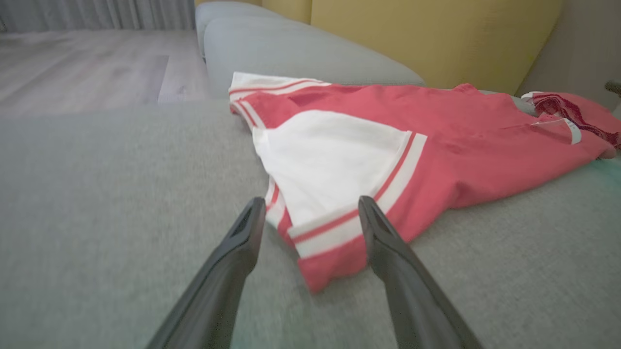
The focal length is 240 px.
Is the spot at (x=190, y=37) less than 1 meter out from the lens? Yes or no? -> No
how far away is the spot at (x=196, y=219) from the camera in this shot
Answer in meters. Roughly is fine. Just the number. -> 0.14
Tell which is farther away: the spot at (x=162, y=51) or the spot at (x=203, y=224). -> spot at (x=162, y=51)
